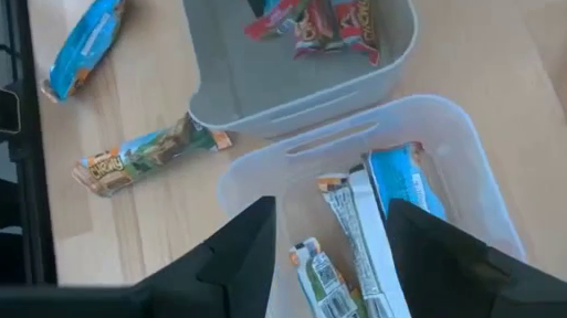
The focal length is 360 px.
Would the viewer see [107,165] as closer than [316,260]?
No

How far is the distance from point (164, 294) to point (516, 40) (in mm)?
279

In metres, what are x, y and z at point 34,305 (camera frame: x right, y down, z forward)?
(-0.024, 0.014, 0.035)

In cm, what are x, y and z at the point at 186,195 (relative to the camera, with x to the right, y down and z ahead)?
(-7.8, 3.0, 29.5)

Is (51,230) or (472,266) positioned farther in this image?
(51,230)

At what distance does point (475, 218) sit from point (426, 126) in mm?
69

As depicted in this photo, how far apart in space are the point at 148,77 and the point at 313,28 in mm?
157

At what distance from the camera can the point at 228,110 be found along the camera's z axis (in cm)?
26.8

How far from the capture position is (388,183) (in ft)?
0.76

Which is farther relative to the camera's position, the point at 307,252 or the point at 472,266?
the point at 307,252

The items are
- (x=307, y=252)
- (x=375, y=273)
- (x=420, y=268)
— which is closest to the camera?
(x=420, y=268)

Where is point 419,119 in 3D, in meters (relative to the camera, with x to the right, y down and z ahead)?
(0.086, -0.025, 0.224)

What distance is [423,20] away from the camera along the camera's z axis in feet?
0.84

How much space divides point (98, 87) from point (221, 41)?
0.423 feet

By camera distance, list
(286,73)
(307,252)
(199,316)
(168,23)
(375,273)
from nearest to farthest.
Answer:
(199,316), (375,273), (307,252), (286,73), (168,23)

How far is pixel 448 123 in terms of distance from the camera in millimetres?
206

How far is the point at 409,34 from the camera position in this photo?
0.19 meters

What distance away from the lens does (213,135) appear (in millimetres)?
281

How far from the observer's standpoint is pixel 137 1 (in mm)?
335

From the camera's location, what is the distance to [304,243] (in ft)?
0.79

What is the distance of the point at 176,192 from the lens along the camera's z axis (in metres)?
0.30

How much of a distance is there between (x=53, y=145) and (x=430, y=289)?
0.36 meters
